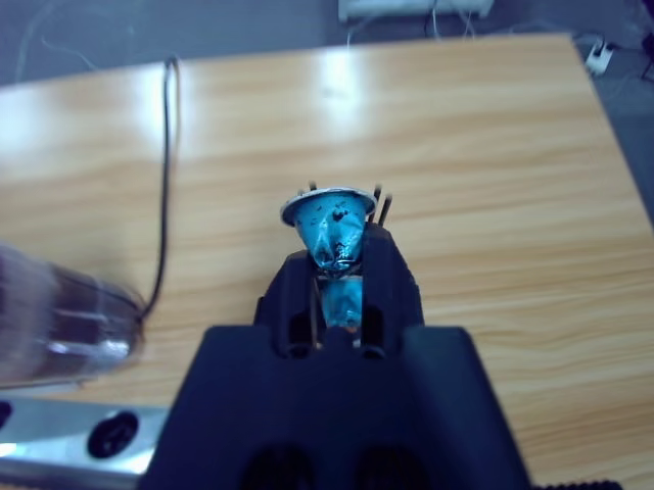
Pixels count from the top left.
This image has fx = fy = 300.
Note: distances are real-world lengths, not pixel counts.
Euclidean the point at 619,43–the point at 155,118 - 2176mm
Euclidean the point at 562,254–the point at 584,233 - 42mm
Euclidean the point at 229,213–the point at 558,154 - 428mm
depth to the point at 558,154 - 392mm
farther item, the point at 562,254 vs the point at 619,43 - the point at 619,43
